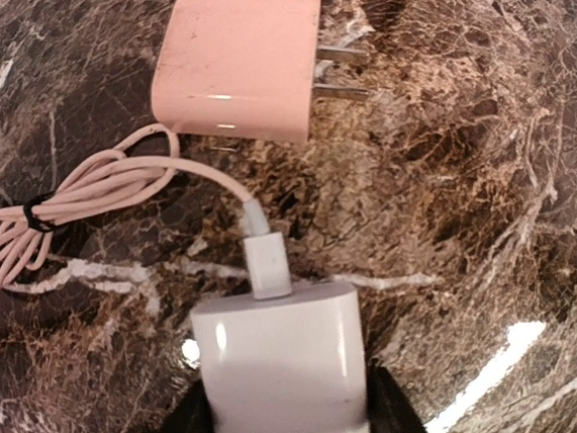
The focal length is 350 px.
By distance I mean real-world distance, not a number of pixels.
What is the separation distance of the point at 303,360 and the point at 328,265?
0.034 metres

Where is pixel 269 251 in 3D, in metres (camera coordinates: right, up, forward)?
(-0.005, -0.009, 0.087)

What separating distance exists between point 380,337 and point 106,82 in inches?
5.18

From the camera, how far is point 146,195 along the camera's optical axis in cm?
10.2

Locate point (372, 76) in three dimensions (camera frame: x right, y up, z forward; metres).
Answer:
(0.028, 0.046, 0.106)

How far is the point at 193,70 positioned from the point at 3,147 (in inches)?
4.15

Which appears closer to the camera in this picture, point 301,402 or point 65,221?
point 301,402

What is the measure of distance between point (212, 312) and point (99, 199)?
54 millimetres

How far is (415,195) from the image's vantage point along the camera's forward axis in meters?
0.103

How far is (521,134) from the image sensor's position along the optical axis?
0.102m

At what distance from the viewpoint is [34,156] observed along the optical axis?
0.367 ft

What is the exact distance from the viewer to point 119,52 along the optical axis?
0.113 m

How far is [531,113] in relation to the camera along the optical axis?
10.2 centimetres

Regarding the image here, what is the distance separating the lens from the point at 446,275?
10.1cm

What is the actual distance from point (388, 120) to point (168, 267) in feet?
0.277

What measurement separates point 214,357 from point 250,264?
0.083 feet

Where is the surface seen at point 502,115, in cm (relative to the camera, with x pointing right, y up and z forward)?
(7.6, 3.5, 10.3)

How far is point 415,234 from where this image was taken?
102 millimetres

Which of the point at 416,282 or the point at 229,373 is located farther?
the point at 416,282

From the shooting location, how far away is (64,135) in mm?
112
